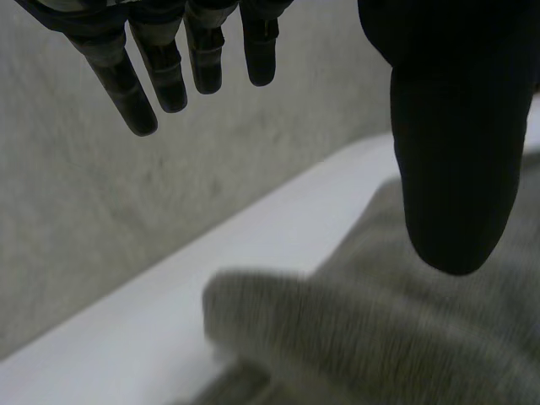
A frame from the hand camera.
Is pixel (145, 269) more in the foreground than pixel (16, 287)?
Answer: no
what's the real distance pixel (190, 200) to pixel (145, 269)
Round it.
Answer: 16 cm
Of pixel (190, 200) and pixel (8, 326), is the latter farther from the camera?
Answer: no
Checking: how far is pixel (169, 123) from my camera right now? Round it.
Answer: 64 cm
For the log: distance between pixel (169, 123) and pixel (165, 271)? Round it.
Answer: 28 cm
Kindly provide the distance between pixel (16, 287) and pixel (3, 279). Round it.
Answer: 2 cm
